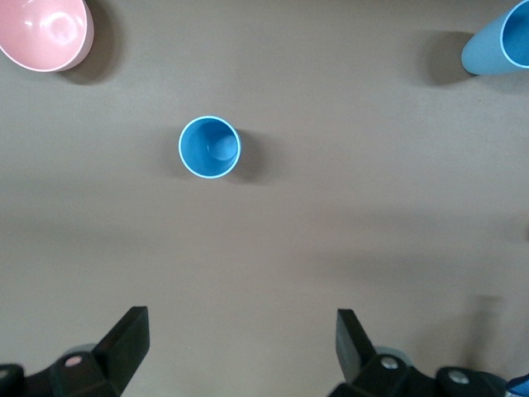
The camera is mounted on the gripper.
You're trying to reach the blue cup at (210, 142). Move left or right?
left
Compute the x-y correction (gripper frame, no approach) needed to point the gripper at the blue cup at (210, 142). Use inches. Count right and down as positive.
[-3, -4]
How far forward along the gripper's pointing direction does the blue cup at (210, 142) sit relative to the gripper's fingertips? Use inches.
14
